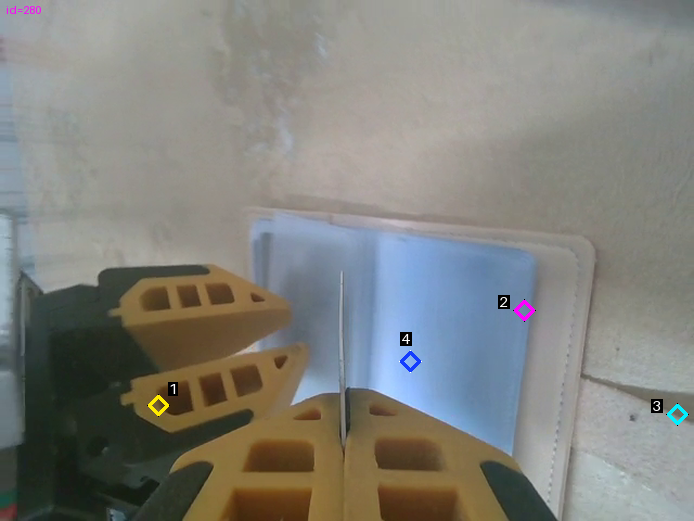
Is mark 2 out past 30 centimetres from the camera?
nope

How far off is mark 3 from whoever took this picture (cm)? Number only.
11.0

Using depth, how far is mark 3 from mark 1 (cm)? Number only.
14.4

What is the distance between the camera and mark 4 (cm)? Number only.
16.2

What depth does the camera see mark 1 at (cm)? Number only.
13.0

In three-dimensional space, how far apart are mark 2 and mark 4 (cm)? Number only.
4.9

